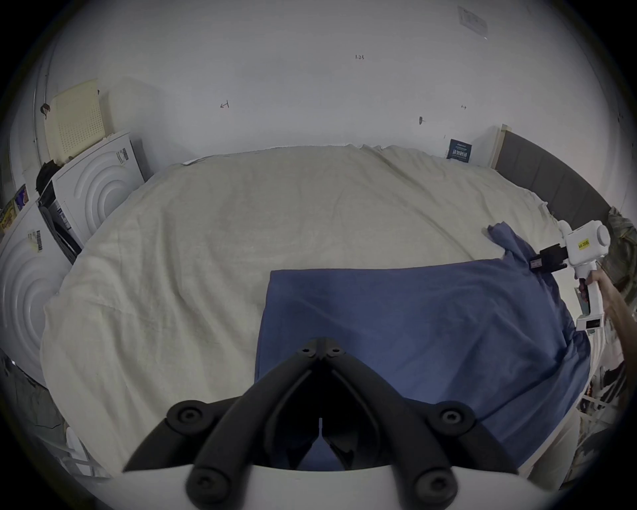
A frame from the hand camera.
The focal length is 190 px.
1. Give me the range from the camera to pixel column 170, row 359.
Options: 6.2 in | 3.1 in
6.2 in
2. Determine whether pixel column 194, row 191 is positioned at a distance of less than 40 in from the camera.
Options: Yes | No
Yes
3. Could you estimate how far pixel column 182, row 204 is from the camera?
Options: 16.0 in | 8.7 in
16.0 in
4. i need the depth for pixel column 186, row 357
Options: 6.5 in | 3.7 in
6.5 in
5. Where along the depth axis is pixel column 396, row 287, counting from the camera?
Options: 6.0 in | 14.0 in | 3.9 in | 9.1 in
9.1 in
